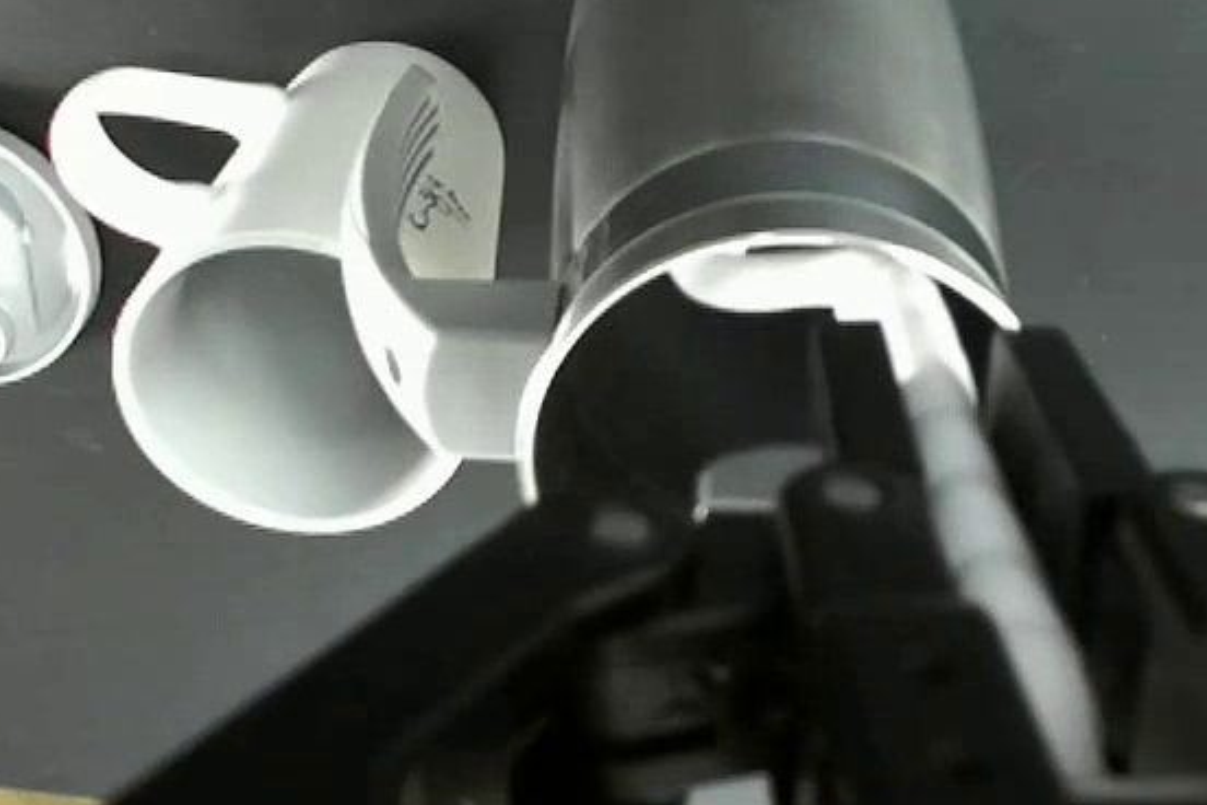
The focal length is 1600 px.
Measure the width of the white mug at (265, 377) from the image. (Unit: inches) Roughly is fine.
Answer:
A gripper closing on the white mug at (265, 377) needs an opening of about 4 inches.
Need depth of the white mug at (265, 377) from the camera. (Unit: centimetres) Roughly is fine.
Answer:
The estimated depth of the white mug at (265, 377) from the camera is 42 centimetres.
